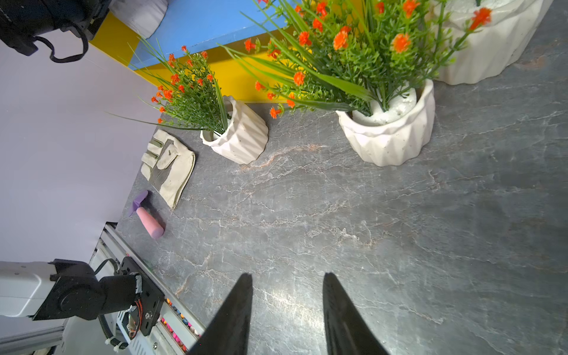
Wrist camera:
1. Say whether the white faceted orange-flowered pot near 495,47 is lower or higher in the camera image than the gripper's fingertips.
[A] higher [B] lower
A
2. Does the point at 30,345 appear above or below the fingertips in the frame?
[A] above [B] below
B
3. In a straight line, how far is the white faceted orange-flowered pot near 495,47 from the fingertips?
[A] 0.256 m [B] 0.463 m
A
